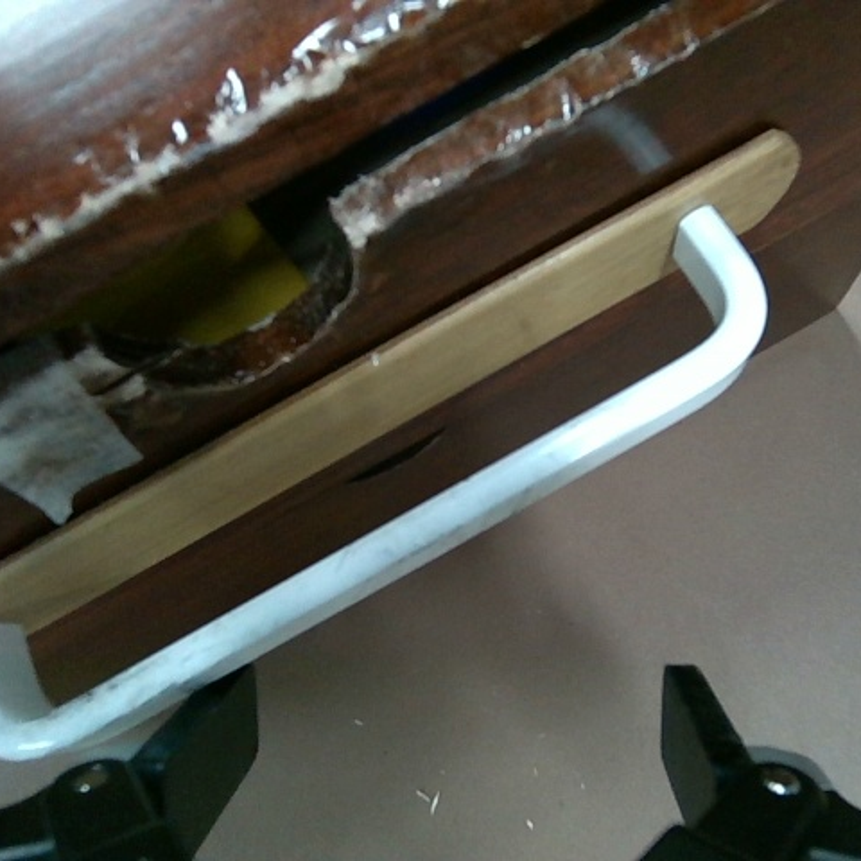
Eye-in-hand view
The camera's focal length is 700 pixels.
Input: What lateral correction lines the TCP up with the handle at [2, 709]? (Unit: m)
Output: left by 0.083 m
